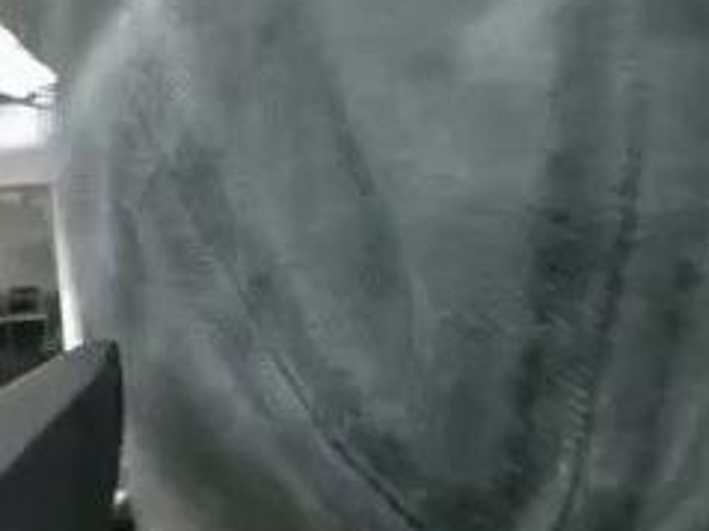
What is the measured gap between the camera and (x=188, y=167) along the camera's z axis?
0.09 m

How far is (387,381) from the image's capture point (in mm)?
79

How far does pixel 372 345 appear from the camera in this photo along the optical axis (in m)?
0.08

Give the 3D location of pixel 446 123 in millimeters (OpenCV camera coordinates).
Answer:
(7, -11, 73)

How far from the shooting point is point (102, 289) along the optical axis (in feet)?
0.32

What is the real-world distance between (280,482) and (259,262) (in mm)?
19

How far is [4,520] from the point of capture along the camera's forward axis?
71 mm

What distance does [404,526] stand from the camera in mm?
81

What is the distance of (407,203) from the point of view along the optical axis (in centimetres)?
7.6

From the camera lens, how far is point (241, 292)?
0.08 metres

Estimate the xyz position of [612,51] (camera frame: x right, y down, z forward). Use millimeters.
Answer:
(18, -15, 69)

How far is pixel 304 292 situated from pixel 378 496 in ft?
0.06

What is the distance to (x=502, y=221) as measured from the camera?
2.89 inches

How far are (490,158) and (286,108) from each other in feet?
0.06

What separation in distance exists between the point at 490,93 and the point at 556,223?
0.42 inches

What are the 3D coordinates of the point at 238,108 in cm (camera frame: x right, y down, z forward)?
(-1.0, -1.4, 8.2)
